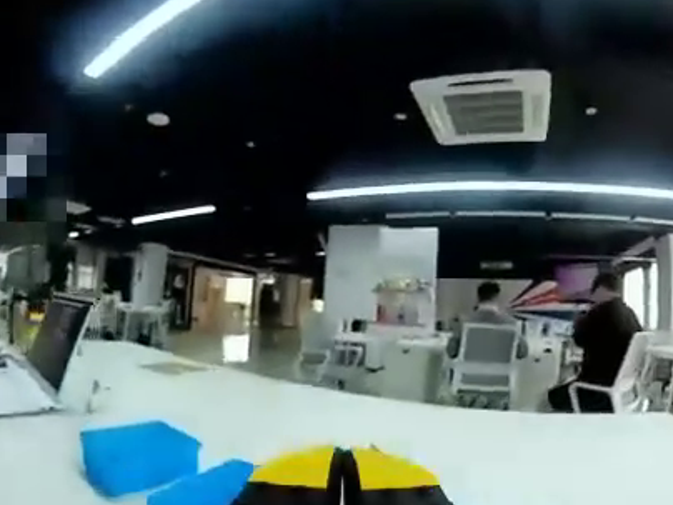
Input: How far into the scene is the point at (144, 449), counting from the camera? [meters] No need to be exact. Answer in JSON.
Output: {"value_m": 0.45}
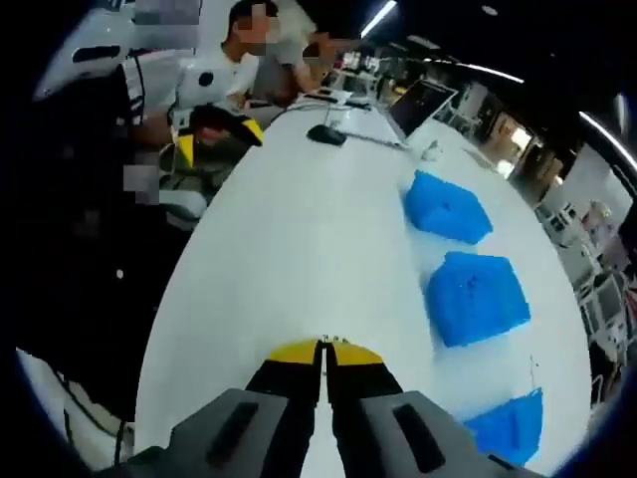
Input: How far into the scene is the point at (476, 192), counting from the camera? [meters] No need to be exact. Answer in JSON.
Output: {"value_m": 0.51}
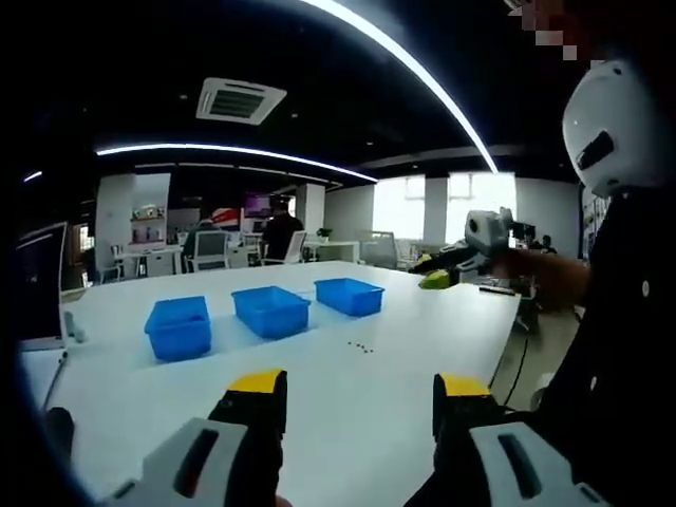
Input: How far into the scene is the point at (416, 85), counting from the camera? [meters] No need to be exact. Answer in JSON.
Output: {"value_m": 1.67}
